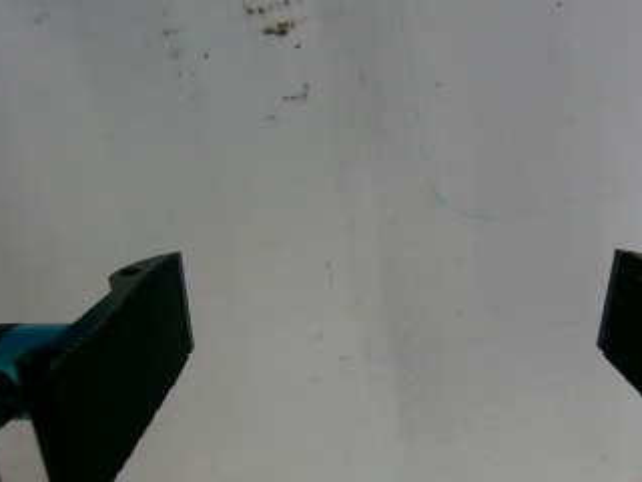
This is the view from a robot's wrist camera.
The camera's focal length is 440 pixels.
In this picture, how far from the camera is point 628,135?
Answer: About 224 millimetres.
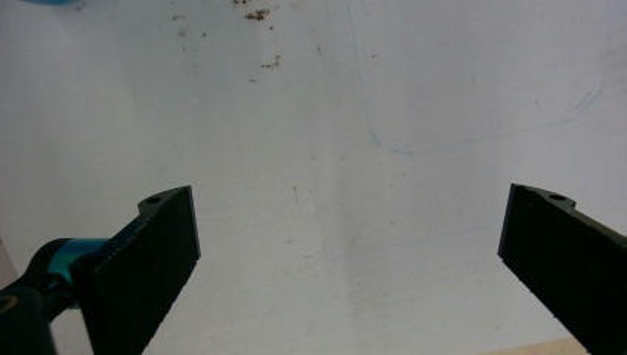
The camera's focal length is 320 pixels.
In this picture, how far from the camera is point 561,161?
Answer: About 248 millimetres.
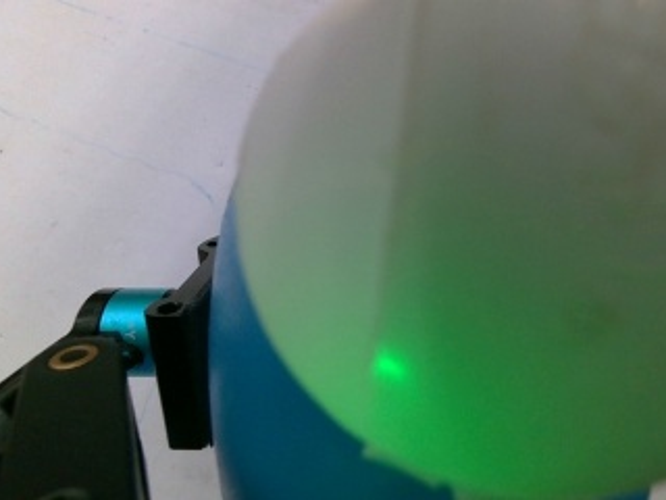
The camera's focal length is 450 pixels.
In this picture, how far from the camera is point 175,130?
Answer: About 240 millimetres.
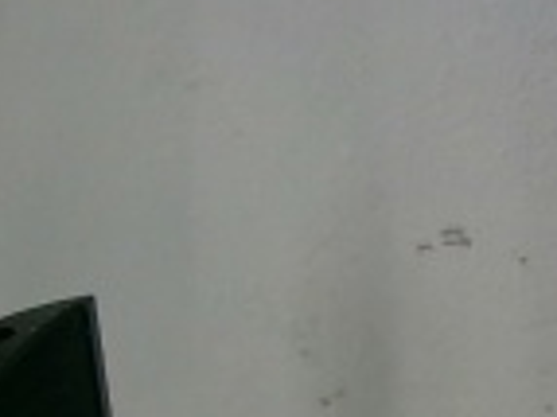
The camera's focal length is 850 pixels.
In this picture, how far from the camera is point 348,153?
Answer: About 254 millimetres.
